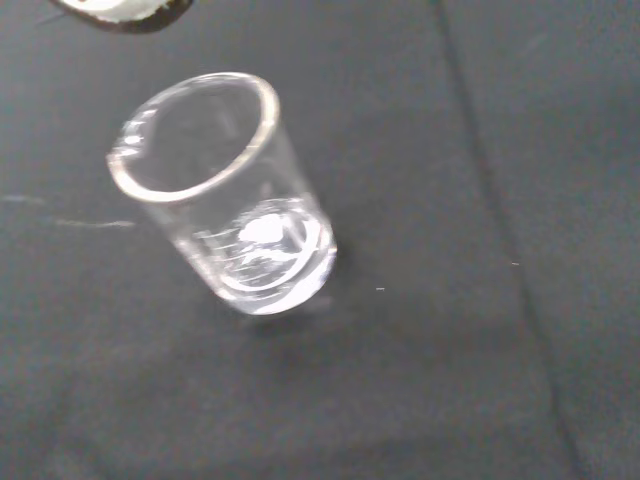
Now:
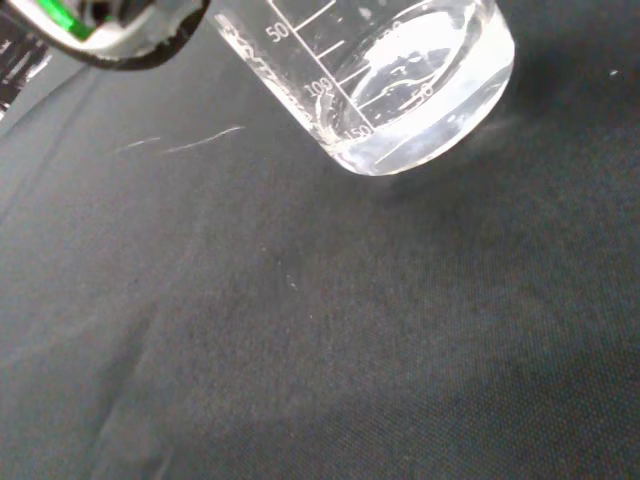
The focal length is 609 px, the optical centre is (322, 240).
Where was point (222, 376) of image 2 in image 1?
[143, 438]
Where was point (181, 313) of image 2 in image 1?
[99, 385]
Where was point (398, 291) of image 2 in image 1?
[261, 398]
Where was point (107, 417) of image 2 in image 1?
[46, 458]
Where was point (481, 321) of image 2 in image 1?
[305, 424]
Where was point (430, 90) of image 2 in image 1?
[285, 279]
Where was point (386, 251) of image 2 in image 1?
[253, 370]
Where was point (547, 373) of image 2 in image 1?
[334, 457]
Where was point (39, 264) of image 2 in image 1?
out of view
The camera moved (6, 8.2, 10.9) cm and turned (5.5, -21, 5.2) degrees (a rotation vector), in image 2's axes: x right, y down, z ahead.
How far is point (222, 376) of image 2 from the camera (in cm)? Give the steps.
Match in image 1: (143, 438)
Lens distortion: small
With the camera's turn undone = (143, 438) rotated by (-5.5, 21, -5.2) degrees = (390, 503)
Parallax in x = 390 − 222 = 168 px
Pixels from centre = 390 − 322 = 68 px
Depth = (focal length × move right − pixels from centre × move ahead) ÷ parallax = (609 × 6 − 68 × 10.9) ÷ 168 = (3654 − 741.2) ÷ 168 = 2912.8 ÷ 168 = 17.3 cm
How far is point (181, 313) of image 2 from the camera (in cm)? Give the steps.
Match in image 1: (99, 385)
Lens distortion: small
With the camera's turn undone = (99, 385) rotated by (-5.5, 21, -5.2) degrees = (345, 448)
Parallax in x = 345 − 181 = 164 px
Pixels from centre = 345 − 322 = 23 px
Depth = (focal length × move right − pixels from centre × move ahead) ÷ parallax = (609 × 6 − 23 × 10.9) ÷ 164 = (3654 − 250.7) ÷ 164 = 3403.3 ÷ 164 = 20.8 cm
